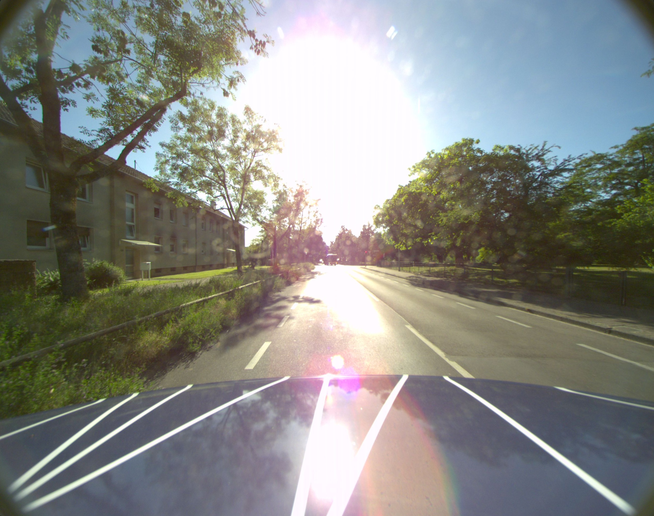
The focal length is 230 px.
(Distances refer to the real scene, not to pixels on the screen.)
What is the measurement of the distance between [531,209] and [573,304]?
4.60 m

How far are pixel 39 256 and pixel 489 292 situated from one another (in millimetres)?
20986

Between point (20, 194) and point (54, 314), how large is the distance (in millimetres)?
10514

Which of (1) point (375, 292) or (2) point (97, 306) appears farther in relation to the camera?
(1) point (375, 292)

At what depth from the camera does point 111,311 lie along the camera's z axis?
471 cm

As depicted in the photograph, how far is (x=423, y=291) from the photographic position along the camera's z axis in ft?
39.7

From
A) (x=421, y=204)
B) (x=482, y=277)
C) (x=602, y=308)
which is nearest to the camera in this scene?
(x=602, y=308)

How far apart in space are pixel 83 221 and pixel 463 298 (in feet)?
65.1

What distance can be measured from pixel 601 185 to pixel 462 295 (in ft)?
135

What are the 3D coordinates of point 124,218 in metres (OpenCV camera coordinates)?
(-13.30, -2.73, 14.95)

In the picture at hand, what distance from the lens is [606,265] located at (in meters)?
10.8

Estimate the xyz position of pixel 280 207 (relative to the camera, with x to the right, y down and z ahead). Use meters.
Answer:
(-4.52, -4.99, 21.74)

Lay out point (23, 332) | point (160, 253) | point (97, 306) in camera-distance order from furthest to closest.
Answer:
point (160, 253) → point (97, 306) → point (23, 332)

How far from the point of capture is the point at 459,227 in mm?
13608

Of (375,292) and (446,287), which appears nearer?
(375,292)

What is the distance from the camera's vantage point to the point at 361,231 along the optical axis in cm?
7965

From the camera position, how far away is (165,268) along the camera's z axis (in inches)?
770

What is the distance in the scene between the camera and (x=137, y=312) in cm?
472

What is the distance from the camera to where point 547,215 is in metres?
10.1

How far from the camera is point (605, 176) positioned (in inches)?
1123

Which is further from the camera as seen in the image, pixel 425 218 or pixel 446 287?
pixel 425 218

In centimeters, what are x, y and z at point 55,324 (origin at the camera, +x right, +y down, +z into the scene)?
(-434, 102, 365)

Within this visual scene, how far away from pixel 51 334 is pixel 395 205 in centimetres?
2217
